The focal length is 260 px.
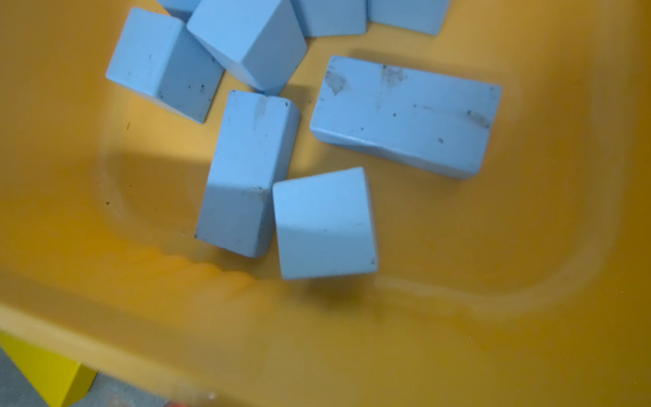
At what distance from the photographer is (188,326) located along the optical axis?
0.062 m

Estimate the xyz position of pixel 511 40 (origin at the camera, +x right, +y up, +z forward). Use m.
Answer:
(0.071, 0.059, 0.100)

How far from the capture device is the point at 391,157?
0.099 meters

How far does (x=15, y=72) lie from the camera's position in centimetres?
10.1

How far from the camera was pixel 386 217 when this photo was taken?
10.5 cm

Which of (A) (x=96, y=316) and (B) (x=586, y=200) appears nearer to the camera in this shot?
(A) (x=96, y=316)

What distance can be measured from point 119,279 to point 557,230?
14.8 cm

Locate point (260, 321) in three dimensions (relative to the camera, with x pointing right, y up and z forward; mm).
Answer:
(-17, -28, 66)

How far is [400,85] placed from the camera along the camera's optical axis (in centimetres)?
9.3

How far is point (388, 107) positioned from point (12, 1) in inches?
6.10

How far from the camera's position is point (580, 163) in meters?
0.093

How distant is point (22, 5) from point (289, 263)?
148 millimetres

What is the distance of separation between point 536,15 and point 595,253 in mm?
83

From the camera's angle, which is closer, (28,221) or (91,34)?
(28,221)

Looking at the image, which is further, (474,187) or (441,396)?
(474,187)

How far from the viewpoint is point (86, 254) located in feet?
0.312

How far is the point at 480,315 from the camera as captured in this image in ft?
0.298

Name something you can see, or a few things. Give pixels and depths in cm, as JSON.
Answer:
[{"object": "yellow bin", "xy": [555, 226], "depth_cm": 9.3}]
